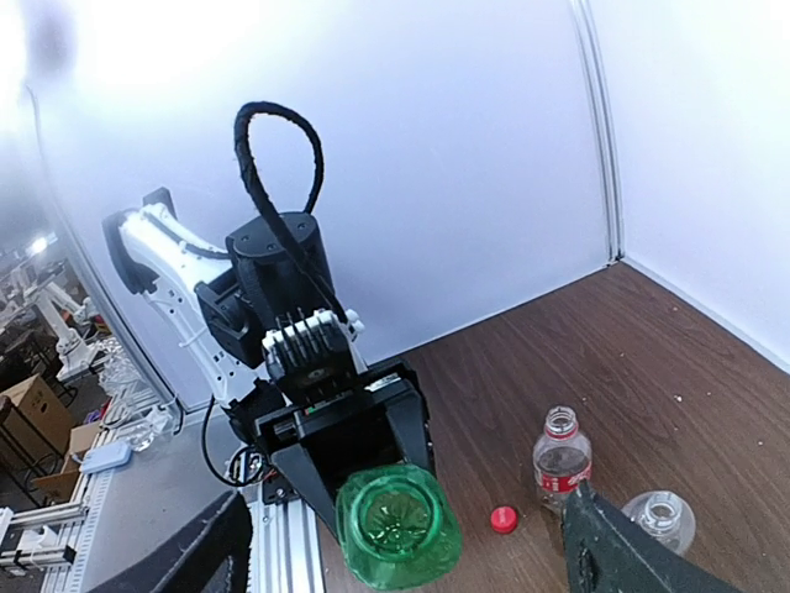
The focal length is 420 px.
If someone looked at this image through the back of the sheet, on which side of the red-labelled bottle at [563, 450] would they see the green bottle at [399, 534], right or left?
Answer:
right
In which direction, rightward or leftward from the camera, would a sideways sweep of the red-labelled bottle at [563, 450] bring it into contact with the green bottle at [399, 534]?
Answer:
leftward
